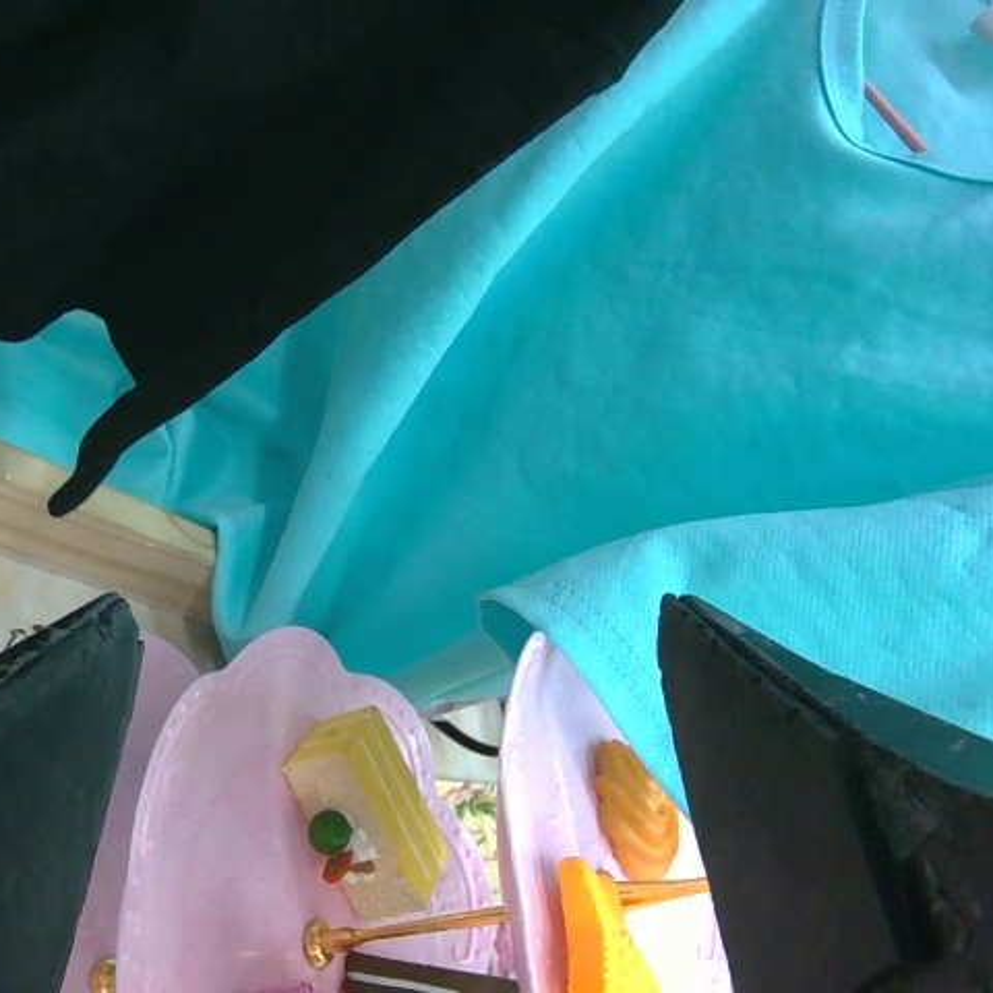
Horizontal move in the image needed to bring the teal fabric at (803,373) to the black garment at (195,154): left.
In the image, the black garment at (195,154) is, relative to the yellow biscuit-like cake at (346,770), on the left.
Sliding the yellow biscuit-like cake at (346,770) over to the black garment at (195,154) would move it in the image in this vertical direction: up.
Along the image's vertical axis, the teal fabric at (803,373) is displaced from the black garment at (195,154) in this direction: down.
